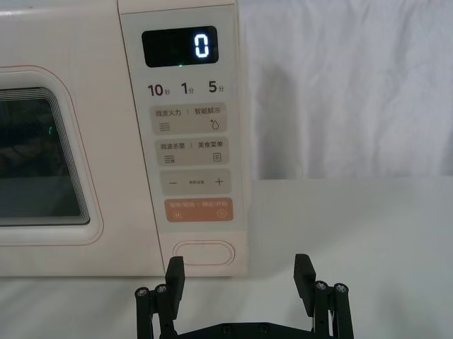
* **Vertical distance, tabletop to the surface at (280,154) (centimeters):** 1.5
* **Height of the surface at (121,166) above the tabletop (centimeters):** 13.0
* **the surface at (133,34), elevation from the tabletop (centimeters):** 22.9
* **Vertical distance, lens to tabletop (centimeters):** 21.4
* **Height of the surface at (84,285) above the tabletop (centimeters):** 0.0
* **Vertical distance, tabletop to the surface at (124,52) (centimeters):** 21.8
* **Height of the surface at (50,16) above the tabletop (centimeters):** 24.3
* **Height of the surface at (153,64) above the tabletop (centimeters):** 20.9
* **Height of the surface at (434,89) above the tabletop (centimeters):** 13.6
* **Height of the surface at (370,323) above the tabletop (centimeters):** 0.0
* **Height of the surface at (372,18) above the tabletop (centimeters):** 25.6
